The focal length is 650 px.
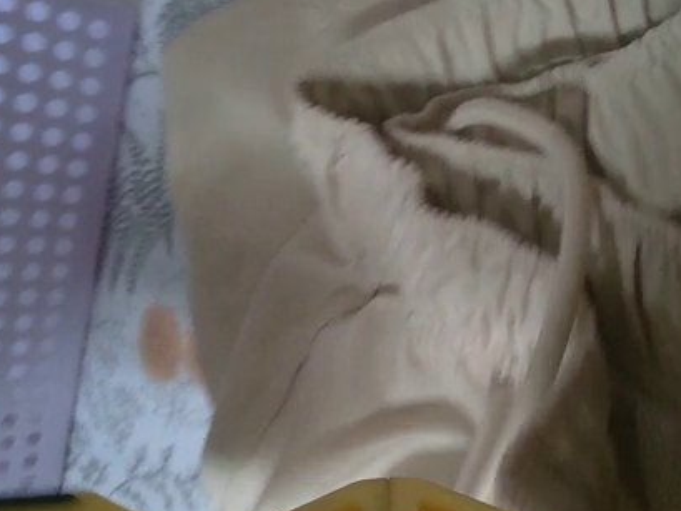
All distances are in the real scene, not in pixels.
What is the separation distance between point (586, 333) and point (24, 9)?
11.95 inches

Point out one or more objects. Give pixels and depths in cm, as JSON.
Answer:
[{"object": "beige garment", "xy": [277, 182], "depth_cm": 24.0}]

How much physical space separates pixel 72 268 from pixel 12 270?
0.03 metres

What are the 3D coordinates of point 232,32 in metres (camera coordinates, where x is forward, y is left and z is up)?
(0.253, 0.041, 0.085)

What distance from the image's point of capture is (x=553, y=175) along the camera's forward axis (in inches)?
6.36

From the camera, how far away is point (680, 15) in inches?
5.86

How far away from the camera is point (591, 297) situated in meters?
0.15

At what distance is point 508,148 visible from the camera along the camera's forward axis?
0.17 metres

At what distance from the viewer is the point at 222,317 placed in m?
0.26

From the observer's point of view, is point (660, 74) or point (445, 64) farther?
point (445, 64)

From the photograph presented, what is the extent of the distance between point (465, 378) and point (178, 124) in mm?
166

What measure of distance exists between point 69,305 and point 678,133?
1.100 feet

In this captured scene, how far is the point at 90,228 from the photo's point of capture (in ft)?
1.23

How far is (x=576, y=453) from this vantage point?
0.448ft

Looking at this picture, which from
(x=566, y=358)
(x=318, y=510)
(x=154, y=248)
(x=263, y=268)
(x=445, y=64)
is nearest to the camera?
(x=318, y=510)

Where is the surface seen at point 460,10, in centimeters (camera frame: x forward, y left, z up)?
(19.4, -3.6, 7.3)

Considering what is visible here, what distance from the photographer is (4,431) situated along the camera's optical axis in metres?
0.37

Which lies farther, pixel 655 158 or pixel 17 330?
pixel 17 330
